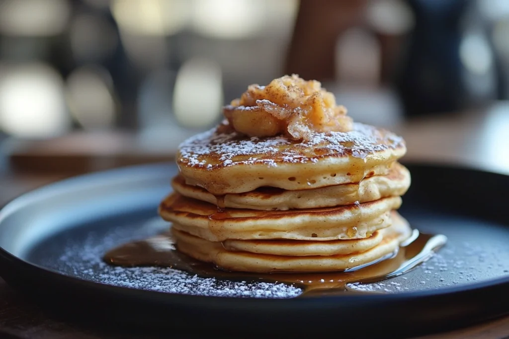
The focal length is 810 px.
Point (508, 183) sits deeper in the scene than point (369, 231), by 80 mm.
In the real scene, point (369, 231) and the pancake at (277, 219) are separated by 44 mm, point to point.
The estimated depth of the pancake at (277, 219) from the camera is 346 mm.
